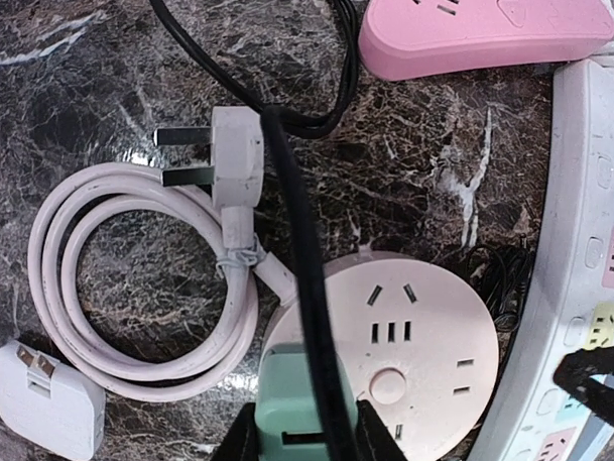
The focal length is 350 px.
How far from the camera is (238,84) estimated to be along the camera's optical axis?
0.134 meters

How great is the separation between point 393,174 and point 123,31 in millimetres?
140

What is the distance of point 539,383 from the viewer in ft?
0.454

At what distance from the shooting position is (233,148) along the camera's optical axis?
10.3 centimetres

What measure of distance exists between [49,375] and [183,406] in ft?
0.229

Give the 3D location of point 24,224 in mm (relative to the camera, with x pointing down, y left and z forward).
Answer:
(-3, 135, 127)

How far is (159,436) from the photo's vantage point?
147mm

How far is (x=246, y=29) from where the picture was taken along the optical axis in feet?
0.433

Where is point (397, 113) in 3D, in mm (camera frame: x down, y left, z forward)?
(-52, -40, 145)

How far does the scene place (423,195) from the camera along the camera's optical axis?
15.0cm

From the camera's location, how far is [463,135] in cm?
15.0

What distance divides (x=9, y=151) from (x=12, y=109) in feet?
0.070

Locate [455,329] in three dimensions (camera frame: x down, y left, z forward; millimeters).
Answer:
(38, -58, 123)

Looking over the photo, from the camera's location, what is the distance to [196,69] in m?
0.132

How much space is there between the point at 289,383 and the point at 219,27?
14.1 centimetres

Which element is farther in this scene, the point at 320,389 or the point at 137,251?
the point at 137,251

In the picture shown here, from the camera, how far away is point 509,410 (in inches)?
5.91

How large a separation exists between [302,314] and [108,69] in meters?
0.134

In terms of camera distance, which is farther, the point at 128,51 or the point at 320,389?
the point at 128,51

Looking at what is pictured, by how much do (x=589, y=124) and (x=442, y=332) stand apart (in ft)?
0.421

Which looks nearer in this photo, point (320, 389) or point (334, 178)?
point (320, 389)
